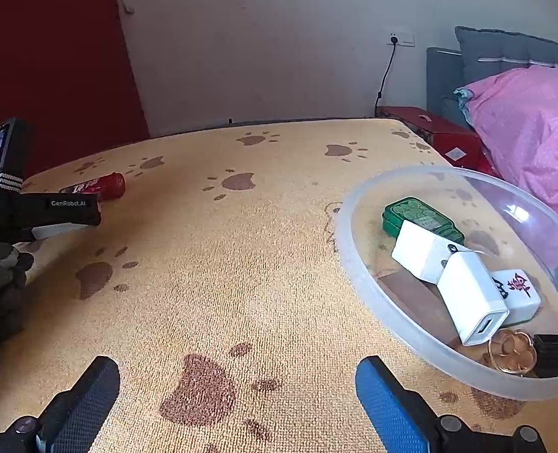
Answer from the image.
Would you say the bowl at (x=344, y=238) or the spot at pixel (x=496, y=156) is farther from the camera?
I think the spot at pixel (x=496, y=156).
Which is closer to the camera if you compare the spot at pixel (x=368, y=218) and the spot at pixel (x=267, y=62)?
The closer one is the spot at pixel (x=368, y=218).
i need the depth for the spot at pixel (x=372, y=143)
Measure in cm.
Roughly 41.6 centimeters.
